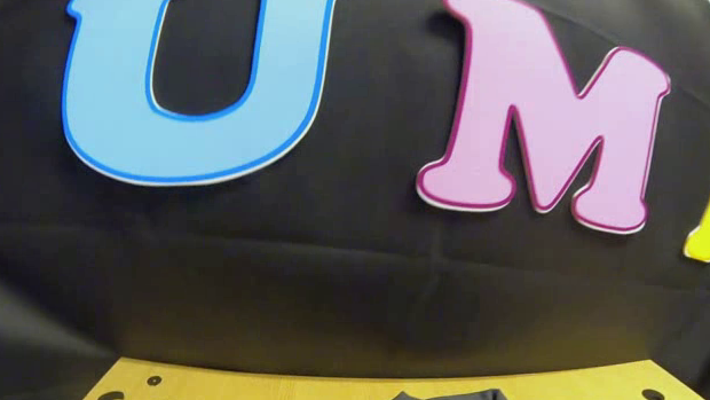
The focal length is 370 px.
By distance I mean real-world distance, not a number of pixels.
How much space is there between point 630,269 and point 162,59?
0.69 meters

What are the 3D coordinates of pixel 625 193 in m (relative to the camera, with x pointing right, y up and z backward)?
(0.365, 0.036, -0.404)

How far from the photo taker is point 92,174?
345 millimetres

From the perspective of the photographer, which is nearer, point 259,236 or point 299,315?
point 259,236

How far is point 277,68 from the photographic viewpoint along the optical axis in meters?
0.35

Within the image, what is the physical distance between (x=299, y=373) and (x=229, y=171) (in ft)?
1.16

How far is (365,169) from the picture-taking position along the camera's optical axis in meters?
0.38

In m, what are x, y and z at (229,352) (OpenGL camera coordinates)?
(-0.184, -0.242, -0.463)

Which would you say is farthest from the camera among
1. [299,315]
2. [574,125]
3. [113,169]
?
[299,315]

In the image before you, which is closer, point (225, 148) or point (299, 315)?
point (225, 148)

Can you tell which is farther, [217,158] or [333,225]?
[333,225]

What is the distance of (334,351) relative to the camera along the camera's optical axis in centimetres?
46.9

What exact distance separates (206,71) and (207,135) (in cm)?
8.0

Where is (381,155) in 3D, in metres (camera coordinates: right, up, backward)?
(0.028, 0.054, -0.381)

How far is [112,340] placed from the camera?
0.44m

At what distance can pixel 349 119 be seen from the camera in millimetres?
369

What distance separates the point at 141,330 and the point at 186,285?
0.14m

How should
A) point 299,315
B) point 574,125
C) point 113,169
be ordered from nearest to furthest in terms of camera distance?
1. point 113,169
2. point 574,125
3. point 299,315

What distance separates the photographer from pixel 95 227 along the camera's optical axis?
0.36 m

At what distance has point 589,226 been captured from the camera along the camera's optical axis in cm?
41.4

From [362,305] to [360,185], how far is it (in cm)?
17.4

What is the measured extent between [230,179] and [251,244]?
88 mm

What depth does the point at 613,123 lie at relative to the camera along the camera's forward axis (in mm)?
382
